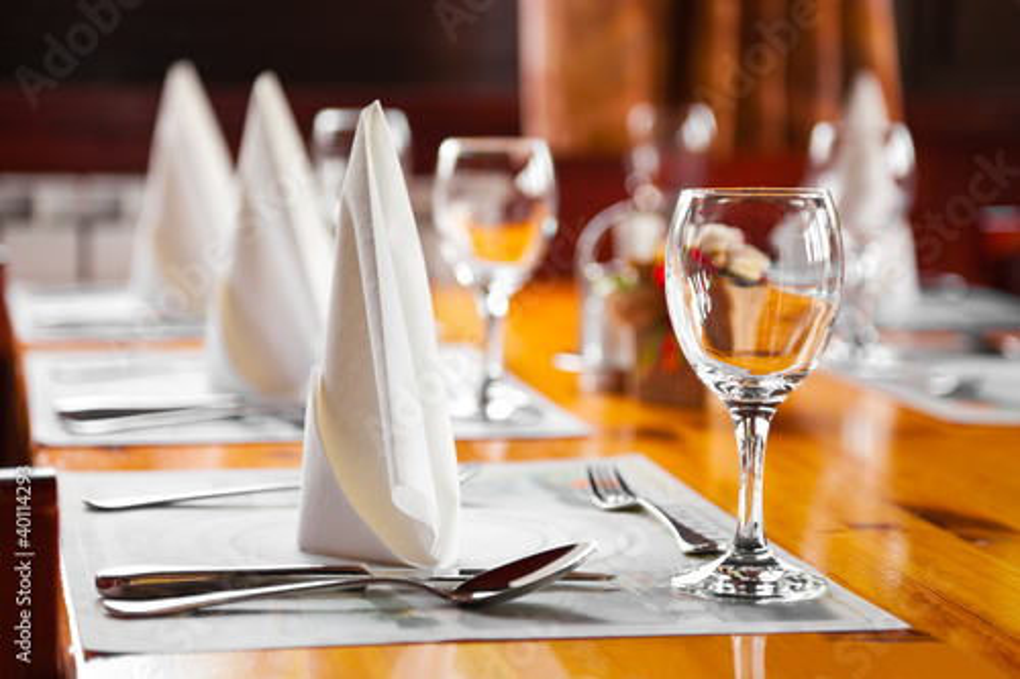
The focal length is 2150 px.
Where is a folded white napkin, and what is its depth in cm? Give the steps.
Position in the image: (380, 384)
Opposite edges: (376, 102), (384, 559)
Size in pixels = √((384 - 376)² + (559 - 102)²) = 457 px
Real size ≈ 18.9 cm
Distance = focal length · real size / size in pixels = 2150 · 18.9 / 457 = 88.9 cm
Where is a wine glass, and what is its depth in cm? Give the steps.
Position in the image: (751, 345)
Opposite edges: (751, 598), (755, 190)
Size in pixels = √((755 - 751)² + (598 - 190)²) = 408 px
Real size ≈ 16.0 cm
Distance = focal length · real size / size in pixels = 2150 · 16.0 / 408 = 84.3 cm
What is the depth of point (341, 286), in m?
0.905
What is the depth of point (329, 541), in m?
0.868
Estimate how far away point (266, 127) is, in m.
1.319
